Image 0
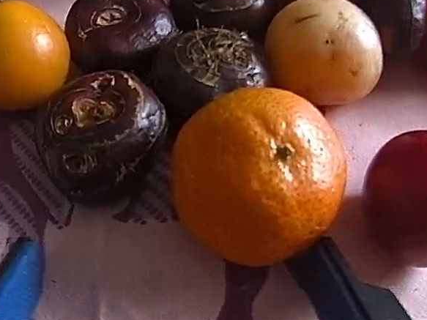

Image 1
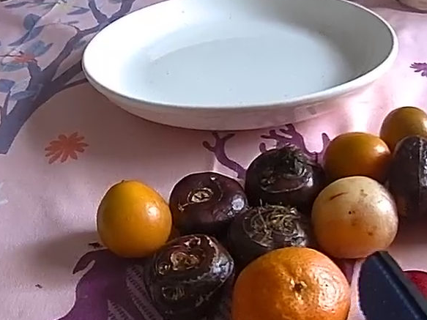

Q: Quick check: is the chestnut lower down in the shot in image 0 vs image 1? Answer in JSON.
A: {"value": "no"}
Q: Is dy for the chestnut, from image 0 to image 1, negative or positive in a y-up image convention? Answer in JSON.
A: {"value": "negative"}
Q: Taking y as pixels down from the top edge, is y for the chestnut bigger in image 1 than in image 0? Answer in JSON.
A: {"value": "yes"}
